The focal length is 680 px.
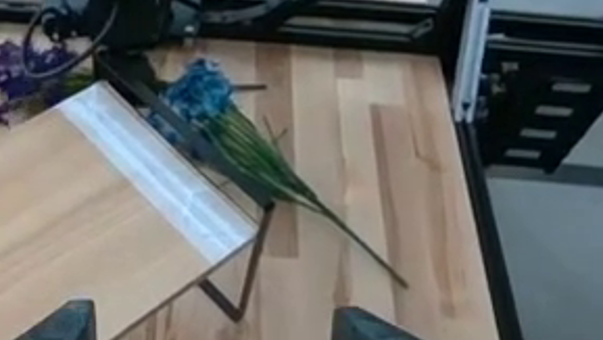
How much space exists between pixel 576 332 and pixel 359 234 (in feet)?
3.846

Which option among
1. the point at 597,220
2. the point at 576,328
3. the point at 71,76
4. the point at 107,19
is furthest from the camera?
the point at 597,220

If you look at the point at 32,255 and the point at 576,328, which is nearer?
the point at 32,255

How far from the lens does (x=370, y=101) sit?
81.9 cm

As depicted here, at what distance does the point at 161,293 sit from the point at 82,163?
5.08 inches

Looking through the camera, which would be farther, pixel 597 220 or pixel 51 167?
pixel 597 220

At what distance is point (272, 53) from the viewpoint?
2.751 ft

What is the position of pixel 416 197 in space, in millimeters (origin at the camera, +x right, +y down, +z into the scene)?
(115, 29, 743)

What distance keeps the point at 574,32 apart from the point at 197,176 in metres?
0.610

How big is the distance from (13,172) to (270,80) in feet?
1.254

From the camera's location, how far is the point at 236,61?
0.820 metres

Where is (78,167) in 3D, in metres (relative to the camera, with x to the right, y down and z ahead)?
(-0.172, -0.003, 0.504)

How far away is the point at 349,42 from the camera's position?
0.864 meters

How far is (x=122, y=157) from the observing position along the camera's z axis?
0.518m

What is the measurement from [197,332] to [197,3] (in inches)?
16.46

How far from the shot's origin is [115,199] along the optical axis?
49.3 centimetres

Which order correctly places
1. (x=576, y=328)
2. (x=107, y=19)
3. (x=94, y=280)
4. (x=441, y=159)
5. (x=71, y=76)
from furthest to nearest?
1. (x=576, y=328)
2. (x=441, y=159)
3. (x=71, y=76)
4. (x=107, y=19)
5. (x=94, y=280)

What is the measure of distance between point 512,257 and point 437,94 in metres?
1.041

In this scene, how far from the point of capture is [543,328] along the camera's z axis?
1.662 meters

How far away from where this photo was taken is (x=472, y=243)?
720 millimetres

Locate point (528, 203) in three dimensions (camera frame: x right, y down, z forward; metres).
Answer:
(0.574, 0.091, 1.898)

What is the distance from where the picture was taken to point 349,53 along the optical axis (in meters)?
0.862

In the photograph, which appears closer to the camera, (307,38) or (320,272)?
(320,272)
